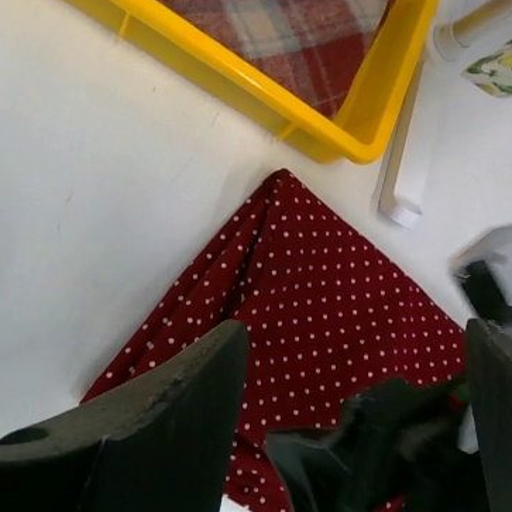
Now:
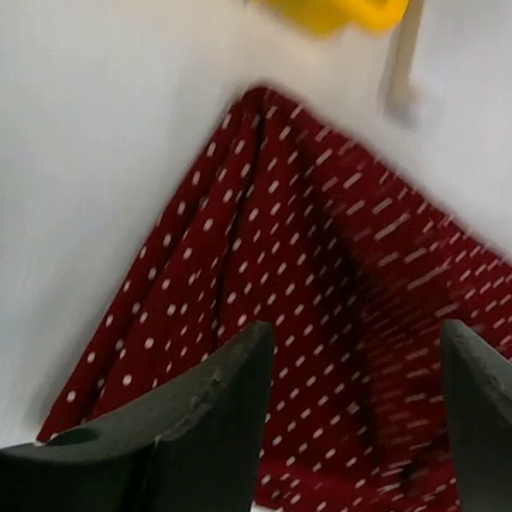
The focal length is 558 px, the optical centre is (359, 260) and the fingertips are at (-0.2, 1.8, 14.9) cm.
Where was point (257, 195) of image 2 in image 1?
[262, 245]
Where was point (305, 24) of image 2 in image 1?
[313, 156]
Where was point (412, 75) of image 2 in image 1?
[396, 190]
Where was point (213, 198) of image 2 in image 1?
[231, 247]
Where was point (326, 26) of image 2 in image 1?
[328, 158]
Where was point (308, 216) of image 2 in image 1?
[302, 268]
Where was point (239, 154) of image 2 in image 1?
[253, 219]
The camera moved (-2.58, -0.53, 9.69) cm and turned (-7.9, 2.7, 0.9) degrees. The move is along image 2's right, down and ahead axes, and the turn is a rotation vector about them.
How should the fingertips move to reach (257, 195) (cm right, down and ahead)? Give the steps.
In image 1: (262, 245)
Lens distortion: too large to triangulate
Depth by eye: about 28.7 cm
Right of the camera = (x - centre x) * depth / focal length = (257 - 359) * 28.7 / 558 = -5.2 cm
Down from the camera = (y - centre y) * depth / focal length = (195 - 260) * 28.7 / 558 = -3.3 cm
From the fingertips = (right, down, depth) - fingertips = (-5.2, -3.3, 28.7) - (-0.2, 1.8, 14.9) = (-5.0, -5.1, 13.8) cm
Between the fingers? no
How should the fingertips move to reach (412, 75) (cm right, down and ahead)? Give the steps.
In image 1: (396, 190)
Lens distortion: small
With the camera's turn undone = (396, 190) rotated by (7.9, -2.7, -0.9) degrees = (369, 110)
Parallax in x = 369 - 412 = -43 px
Pixels from centre = 369 - 359 = 10 px
Depth = (focal length * move right - pixels from centre * move ahead) / parallax = (558 * (-2.58) - 10 * 9.69) / (-43) = (-1439.64 - 96.9) / (-43) = -1536.54 / (-43) = 35.7 cm
Right of the camera = (x - centre x) * depth / focal length = (412 - 359) * 35.7 / 558 = 3.4 cm
Down from the camera = (y - centre y) * depth / focal length = (75 - 260) * 35.7 / 558 = -11.8 cm
From the fingertips = (right, down, depth) - fingertips = (3.4, -11.8, 35.7) - (-0.2, 1.8, 14.9) = (3.6, -13.6, 20.8) cm
Between the fingers? no
